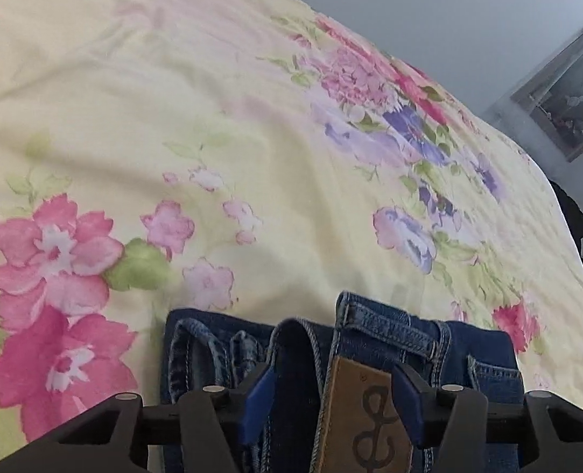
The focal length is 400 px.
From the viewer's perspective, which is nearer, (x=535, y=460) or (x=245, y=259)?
(x=535, y=460)

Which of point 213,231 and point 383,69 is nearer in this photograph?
point 213,231

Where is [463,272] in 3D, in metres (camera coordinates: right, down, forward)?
(0.167, 0.033, 0.367)

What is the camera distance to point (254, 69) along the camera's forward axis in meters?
0.374

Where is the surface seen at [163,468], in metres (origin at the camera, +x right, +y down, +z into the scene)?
(-0.053, 0.090, 0.135)

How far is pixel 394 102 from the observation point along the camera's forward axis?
50.4cm

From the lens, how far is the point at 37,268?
16.3 cm

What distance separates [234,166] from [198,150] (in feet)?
0.093

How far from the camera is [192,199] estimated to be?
0.785 feet

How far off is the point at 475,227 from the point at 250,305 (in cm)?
32.3

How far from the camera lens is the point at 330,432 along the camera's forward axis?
14.6 centimetres

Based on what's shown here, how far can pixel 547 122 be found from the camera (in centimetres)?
201.7

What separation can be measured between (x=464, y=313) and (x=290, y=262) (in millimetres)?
178

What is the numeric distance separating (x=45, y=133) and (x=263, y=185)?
5.99 inches

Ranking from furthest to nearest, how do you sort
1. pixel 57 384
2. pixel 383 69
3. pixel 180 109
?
pixel 383 69
pixel 180 109
pixel 57 384

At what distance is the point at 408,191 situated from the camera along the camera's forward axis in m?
0.389

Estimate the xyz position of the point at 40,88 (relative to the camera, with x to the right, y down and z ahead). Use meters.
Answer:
(-0.166, -0.100, 0.214)

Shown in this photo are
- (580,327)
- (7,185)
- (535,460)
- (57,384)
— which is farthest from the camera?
(580,327)

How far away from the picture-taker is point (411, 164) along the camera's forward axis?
0.438 metres

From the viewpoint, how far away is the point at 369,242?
305 millimetres

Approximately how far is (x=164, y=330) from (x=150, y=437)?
4.21 inches

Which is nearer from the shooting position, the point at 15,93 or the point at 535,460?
the point at 535,460

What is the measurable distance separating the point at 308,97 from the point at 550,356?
0.394 metres
